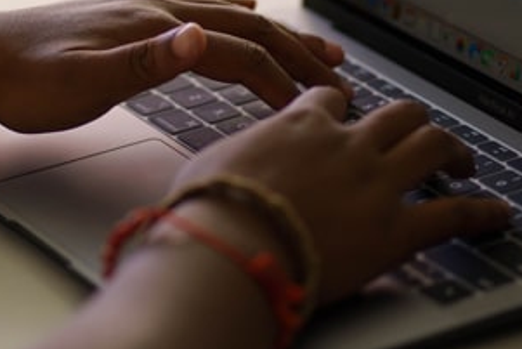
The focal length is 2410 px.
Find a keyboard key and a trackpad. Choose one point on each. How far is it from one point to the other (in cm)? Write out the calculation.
Keyboard key: pixel (467, 266), depth ≈ 89.0 cm
Trackpad: pixel (87, 198), depth ≈ 92.1 cm
Gap in the image plane ≈ 14.6 cm
Depth gap = 92.1 - 89.0 = 3.1 cm
Straight-line distance = sqrt(gap in the image plane^2 + depth gap^2) = sqrt(14.6^2 + 3.1^2) = 14.9 cm
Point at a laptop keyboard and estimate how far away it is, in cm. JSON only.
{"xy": [496, 171], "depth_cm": 97.1}
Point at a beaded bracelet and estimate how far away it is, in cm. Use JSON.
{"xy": [254, 266], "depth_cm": 81.6}
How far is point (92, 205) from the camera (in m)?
0.915
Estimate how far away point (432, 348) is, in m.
0.856
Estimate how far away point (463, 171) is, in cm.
94.2
